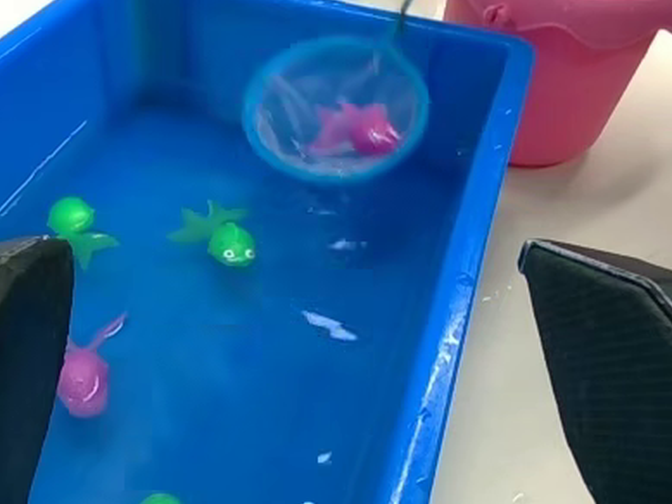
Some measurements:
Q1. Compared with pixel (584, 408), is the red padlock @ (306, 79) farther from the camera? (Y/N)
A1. I don't see a red padlock.

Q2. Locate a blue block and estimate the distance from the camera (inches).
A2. I'd need a view that shows the blue block, and this one doesn't.

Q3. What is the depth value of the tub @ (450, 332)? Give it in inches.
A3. roughly 6.7 inches

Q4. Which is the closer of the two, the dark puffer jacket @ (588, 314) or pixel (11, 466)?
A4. This image doesn't seem to have a dark puffer jacket in it.

